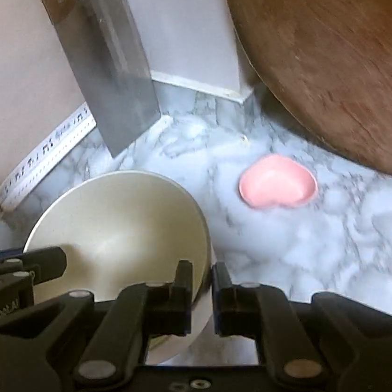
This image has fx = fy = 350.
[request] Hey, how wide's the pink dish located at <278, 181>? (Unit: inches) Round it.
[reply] 3in
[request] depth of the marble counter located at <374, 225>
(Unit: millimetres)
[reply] 319mm
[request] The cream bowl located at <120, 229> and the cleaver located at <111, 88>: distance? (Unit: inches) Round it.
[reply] 9in
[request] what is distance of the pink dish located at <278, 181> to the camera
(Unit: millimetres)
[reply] 352mm
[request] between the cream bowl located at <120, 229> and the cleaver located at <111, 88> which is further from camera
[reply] The cleaver
